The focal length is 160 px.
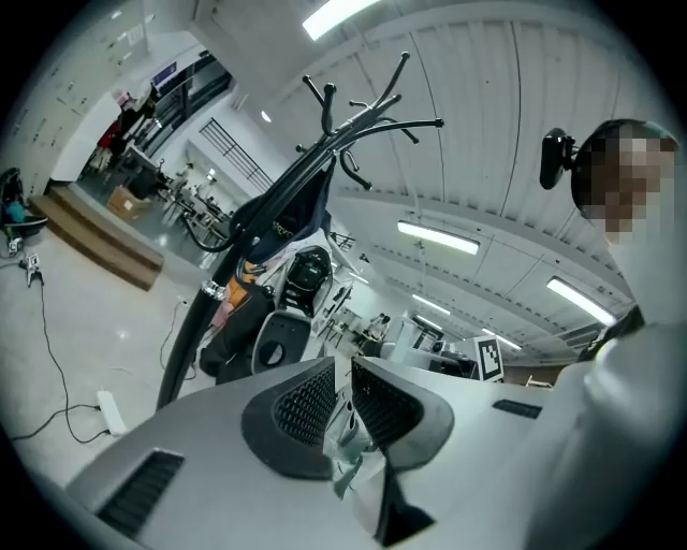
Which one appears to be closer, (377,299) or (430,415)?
(430,415)

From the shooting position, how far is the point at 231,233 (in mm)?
268

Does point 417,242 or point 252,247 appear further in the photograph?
point 417,242

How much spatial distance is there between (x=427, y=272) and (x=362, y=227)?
5.924 feet

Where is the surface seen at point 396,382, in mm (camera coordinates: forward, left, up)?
(69, -26, -53)

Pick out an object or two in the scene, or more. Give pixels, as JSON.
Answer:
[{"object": "thin pale strap", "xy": [350, 444]}]

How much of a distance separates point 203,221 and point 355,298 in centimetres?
416.2

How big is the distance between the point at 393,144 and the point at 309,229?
1.952 metres

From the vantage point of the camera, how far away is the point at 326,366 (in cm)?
9.3

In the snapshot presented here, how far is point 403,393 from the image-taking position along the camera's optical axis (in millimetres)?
61

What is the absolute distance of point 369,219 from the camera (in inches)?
124.76

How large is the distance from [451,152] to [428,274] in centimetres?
260.8

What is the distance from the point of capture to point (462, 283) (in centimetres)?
293.8

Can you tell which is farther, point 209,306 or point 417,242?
point 417,242

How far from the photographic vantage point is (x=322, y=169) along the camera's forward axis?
1.021 ft

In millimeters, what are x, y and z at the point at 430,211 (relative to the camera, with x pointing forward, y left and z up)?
(1869, -1144, 843)

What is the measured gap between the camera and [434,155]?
4.395 feet

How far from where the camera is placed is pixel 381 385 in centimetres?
7.4
